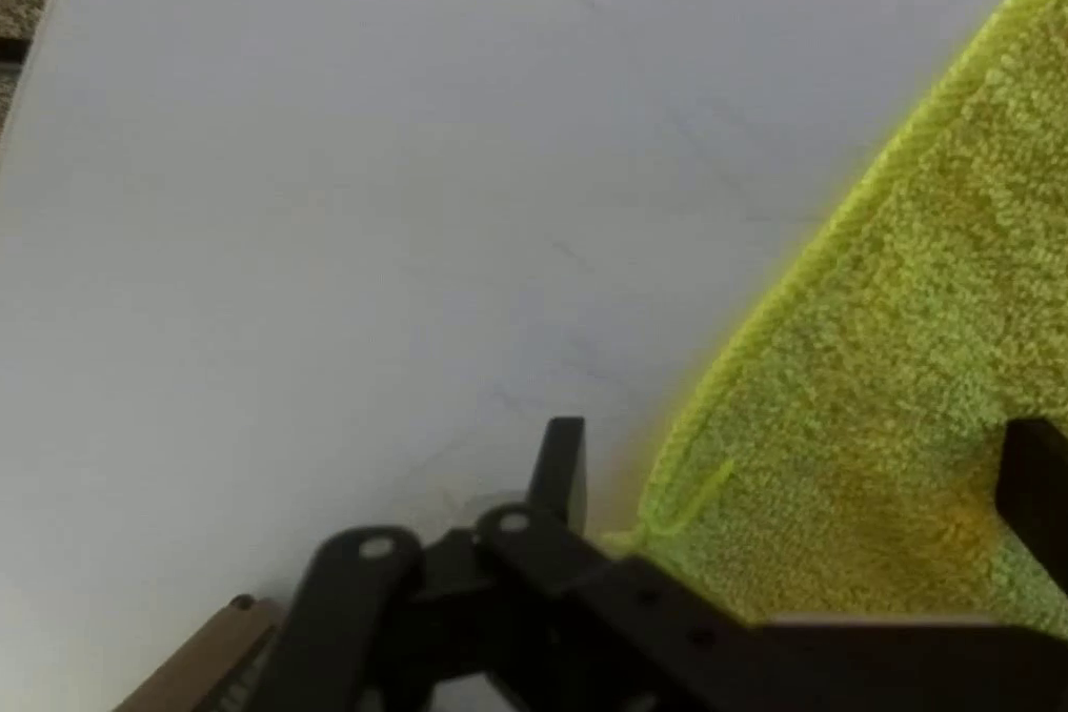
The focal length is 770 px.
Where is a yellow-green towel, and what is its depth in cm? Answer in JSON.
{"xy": [1059, 271], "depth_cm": 14.6}
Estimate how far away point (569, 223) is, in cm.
16.1
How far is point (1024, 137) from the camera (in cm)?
14.0
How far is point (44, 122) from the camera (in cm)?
17.2
